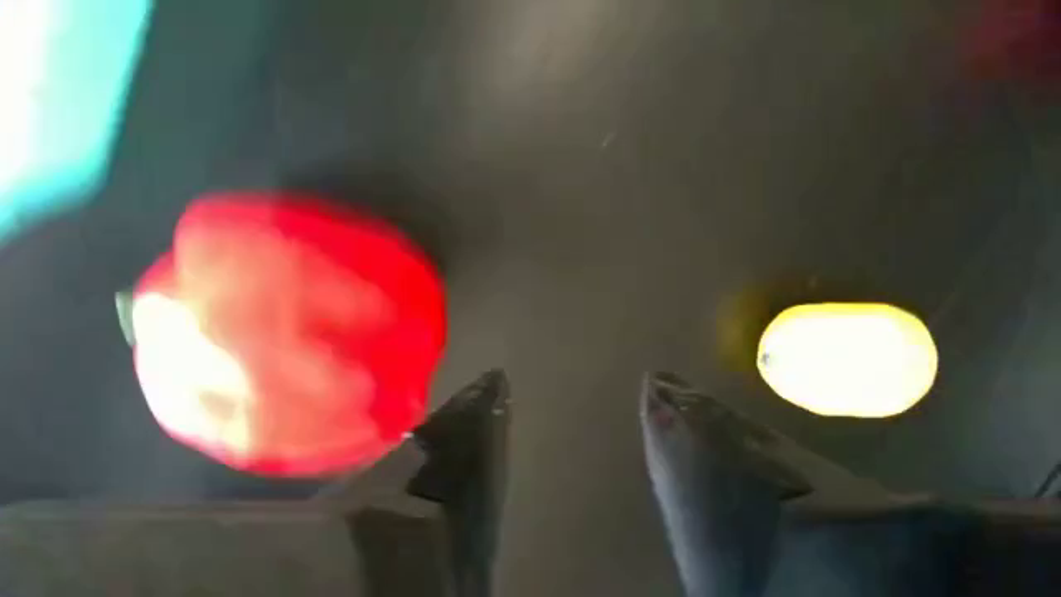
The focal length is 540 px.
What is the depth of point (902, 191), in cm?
24.2
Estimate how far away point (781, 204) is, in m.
0.233
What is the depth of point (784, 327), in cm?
22.5
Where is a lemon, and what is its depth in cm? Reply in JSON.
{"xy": [846, 357], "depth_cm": 21.0}
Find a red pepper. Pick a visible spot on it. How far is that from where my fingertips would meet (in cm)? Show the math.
Where the fingertips would meet: pixel (583, 397), depth ≈ 11.0 cm
Red pepper: pixel (285, 352), depth ≈ 14.4 cm
Forward = object depth - fingertip depth = 14.4 - 11.0 = 3.4 cm
Right of the fingertips ≈ -7.7 cm
Down from the fingertips ≈ -0.6 cm
Straight-line distance = sqrt(forward^2 + right^2 + down^2) = sqrt(3.4^2 + (-7.7)^2 + (-0.6)^2) = 8.4 cm
